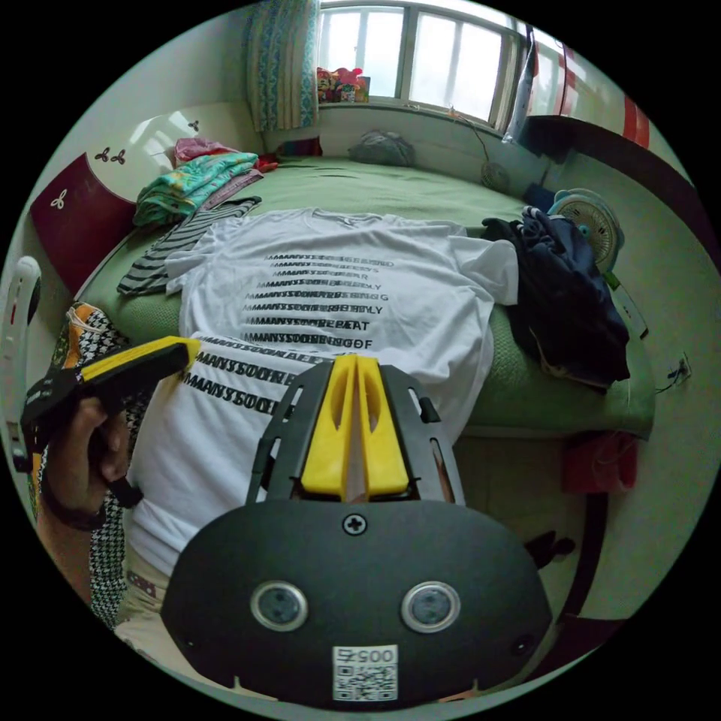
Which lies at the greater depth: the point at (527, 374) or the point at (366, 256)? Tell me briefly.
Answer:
The point at (366, 256).
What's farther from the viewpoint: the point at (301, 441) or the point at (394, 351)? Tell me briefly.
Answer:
The point at (394, 351), it's more distant.
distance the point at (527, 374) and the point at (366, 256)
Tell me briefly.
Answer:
The distance is about 334 millimetres.
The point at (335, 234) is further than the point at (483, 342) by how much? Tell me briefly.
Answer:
The point at (335, 234) sits 112 millimetres further back.
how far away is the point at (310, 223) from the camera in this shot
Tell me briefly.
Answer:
It's 410 millimetres away.
